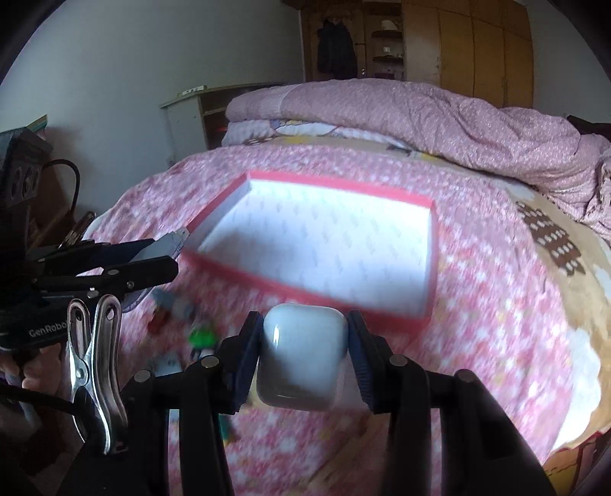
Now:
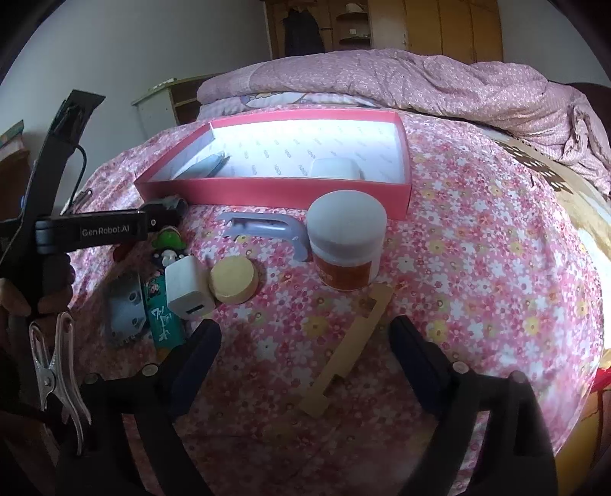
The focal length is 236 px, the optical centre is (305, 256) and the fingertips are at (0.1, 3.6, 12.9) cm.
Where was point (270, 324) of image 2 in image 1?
[292, 429]
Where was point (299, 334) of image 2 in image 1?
[312, 437]
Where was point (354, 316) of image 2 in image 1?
[353, 433]
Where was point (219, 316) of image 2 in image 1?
[252, 417]
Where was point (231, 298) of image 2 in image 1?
[263, 406]
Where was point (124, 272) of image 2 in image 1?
[161, 353]
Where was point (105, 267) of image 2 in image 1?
[139, 334]
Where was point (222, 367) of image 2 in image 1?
[255, 452]
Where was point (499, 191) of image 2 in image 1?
[505, 315]
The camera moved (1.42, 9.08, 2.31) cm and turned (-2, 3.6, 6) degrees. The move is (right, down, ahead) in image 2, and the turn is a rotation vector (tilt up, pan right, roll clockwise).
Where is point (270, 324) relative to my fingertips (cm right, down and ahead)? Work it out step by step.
In image 1: (292, 429)
Lens distortion: too large to triangulate
Estimated depth ≈ 12.7 cm
Right of the camera ≈ -2.0 cm
Down from the camera ≈ 3.8 cm
From the fingertips = (right, down, depth) - fingertips = (-2.0, 3.8, 12.7) - (0.1, 3.6, 12.9) = (-2.1, 0.2, -0.2) cm
If I closed now, would that point be between the fingertips? maybe
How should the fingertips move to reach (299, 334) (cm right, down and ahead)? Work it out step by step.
In image 1: (312, 437)
Lens distortion: too large to triangulate
Estimated depth ≈ 12.2 cm
Right of the camera ≈ -0.4 cm
Down from the camera ≈ 4.2 cm
From the fingertips = (right, down, depth) - fingertips = (-0.4, 4.2, 12.2) - (0.1, 3.6, 12.9) = (-0.5, 0.6, -0.7) cm
If I closed now, would that point be between the fingertips? yes
